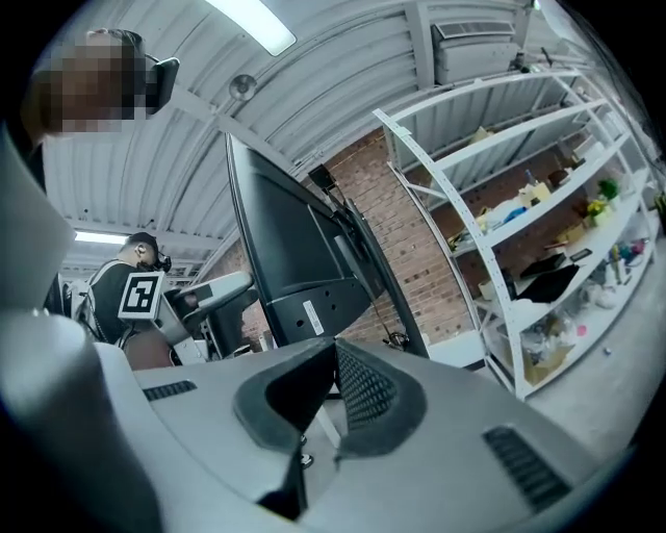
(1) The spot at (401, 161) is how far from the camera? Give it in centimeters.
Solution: 110.9 centimeters
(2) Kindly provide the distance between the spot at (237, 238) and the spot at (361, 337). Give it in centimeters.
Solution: 234.2 centimeters
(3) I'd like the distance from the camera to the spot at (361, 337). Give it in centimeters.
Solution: 139.0 centimeters
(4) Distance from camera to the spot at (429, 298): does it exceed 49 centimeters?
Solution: yes
